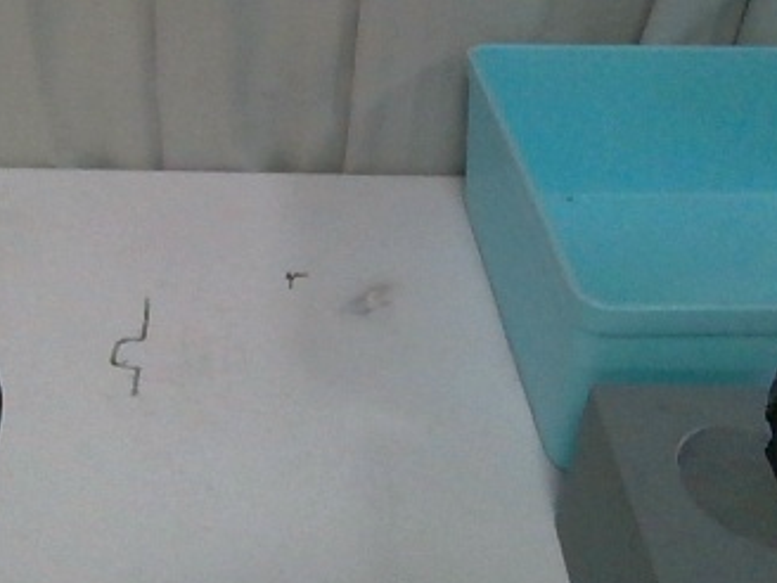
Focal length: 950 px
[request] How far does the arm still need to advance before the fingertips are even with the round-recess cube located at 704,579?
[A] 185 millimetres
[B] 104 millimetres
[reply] [B] 104 millimetres
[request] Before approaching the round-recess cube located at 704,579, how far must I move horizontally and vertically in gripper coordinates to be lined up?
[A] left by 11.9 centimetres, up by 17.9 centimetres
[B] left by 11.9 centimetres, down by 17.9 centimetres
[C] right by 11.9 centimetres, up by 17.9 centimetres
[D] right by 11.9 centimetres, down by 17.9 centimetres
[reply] [D] right by 11.9 centimetres, down by 17.9 centimetres
